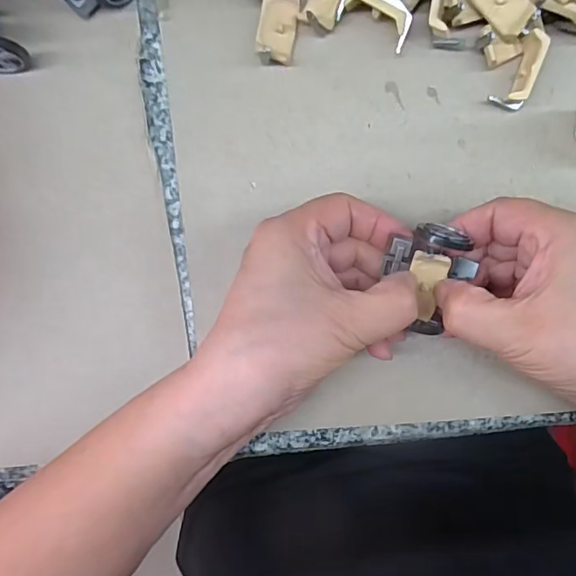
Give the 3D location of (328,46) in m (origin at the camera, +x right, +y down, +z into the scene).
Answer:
(0.026, -0.119, 0.271)

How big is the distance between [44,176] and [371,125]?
171mm

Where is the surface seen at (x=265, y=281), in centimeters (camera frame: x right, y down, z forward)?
(-0.6, -0.1, 20.6)

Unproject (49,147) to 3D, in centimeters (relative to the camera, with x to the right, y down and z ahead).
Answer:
(-11.6, -6.7, 29.4)

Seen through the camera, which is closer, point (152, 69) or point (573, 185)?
point (573, 185)

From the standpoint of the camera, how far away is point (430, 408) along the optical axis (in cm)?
25.8

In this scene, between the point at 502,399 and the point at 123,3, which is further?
the point at 123,3

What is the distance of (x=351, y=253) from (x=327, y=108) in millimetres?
79

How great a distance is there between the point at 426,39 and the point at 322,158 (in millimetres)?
79

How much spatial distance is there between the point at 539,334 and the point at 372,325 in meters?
0.070

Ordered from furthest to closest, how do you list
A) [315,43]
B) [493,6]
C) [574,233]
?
1. [315,43]
2. [493,6]
3. [574,233]

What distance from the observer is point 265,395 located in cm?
19.7

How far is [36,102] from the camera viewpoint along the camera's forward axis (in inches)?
11.53

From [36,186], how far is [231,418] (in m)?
0.173

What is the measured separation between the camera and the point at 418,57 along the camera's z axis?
263mm

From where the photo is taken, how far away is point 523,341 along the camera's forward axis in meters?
0.189

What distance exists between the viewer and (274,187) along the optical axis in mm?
273

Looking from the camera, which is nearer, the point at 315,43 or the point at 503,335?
the point at 503,335

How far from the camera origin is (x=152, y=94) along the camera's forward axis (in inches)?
11.20

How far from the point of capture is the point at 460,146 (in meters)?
0.259

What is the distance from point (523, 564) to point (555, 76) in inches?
9.69

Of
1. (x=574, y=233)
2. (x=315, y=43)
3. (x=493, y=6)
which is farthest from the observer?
(x=315, y=43)

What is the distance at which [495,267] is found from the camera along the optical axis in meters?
0.238
